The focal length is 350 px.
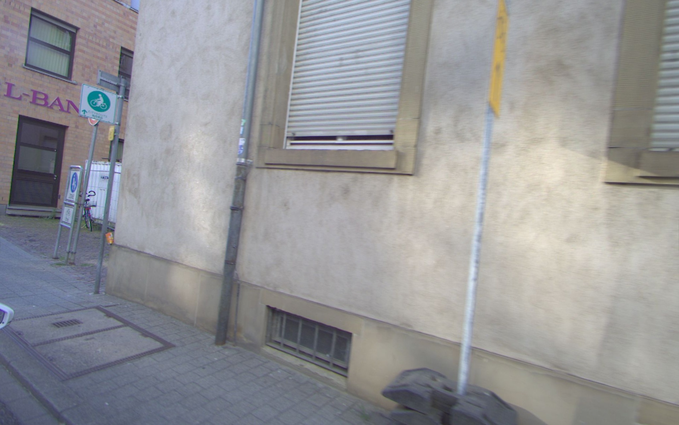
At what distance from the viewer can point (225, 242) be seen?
377 cm

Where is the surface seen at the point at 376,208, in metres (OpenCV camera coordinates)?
(0.29, -0.11, 2.88)

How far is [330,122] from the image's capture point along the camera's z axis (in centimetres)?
335

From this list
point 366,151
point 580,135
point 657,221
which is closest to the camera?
point 657,221

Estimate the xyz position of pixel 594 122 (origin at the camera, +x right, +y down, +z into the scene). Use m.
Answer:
(1.56, -0.59, 2.14)

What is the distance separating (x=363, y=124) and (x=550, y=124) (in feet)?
4.91

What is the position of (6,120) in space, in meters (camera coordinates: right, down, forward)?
(-11.75, -3.43, 12.26)

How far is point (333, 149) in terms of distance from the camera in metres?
3.37

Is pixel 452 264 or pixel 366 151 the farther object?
pixel 366 151

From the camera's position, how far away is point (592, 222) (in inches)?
83.9

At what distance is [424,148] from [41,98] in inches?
634

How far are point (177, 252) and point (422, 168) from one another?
3118mm

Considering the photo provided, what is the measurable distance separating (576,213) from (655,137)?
21.7 inches

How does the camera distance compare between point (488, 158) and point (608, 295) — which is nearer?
point (608, 295)

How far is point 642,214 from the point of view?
2.01 meters

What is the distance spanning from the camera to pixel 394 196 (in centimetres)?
279

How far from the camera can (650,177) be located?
197 centimetres

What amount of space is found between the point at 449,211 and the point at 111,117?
4816mm

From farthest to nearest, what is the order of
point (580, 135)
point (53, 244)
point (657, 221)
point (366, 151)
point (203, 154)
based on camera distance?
point (53, 244) → point (203, 154) → point (366, 151) → point (580, 135) → point (657, 221)

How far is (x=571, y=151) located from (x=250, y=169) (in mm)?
2783

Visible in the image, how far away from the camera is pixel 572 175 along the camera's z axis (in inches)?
86.5

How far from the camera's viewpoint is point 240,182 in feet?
11.6

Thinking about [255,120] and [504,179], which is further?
[255,120]
